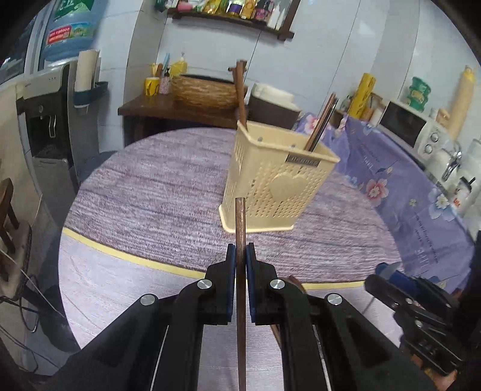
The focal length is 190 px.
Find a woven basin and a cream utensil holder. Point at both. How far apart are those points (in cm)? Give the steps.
Woven basin: at (201, 91), depth: about 66.1 cm
Cream utensil holder: at (278, 177), depth: about 22.6 cm
Difference across the image: about 48.0 cm
Depth difference = 66.1 - 22.6 = 43.5 cm
Total distance = sqrt(difference across the image^2 + depth difference^2) = sqrt(48.0^2 + 43.5^2) = 64.8 cm
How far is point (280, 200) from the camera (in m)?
0.262
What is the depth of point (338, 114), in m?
1.105
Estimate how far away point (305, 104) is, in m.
1.122
